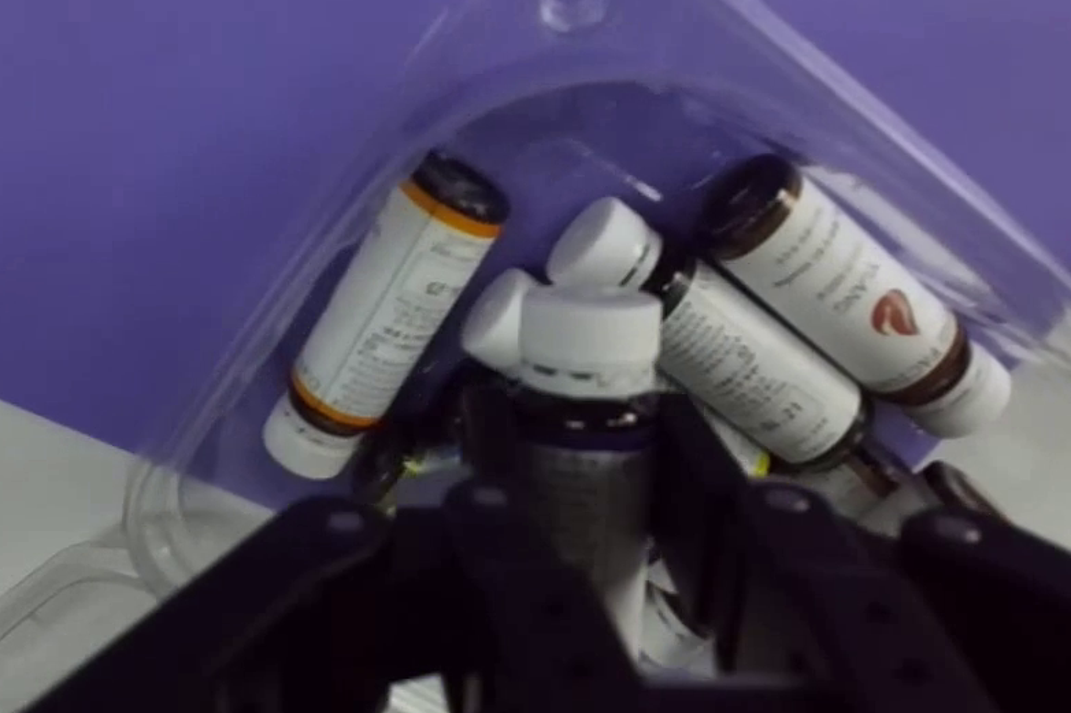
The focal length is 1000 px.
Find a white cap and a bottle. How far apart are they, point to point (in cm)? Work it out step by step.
White cap: pixel (607, 245), depth ~ 20.7 cm
Bottle: pixel (789, 245), depth ~ 20.2 cm
Gap across the image ~ 3.6 cm
Depth gap = 20.7 - 20.2 = 0.5 cm
Total distance = sqrt(gap across the image**2 + depth gap**2) = sqrt(3.6**2 + 0.5**2) = 3.6 cm
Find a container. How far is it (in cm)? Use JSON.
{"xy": [607, 77], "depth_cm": 21.0}
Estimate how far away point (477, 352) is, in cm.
22.4
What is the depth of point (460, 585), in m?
0.108
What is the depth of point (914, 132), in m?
0.216
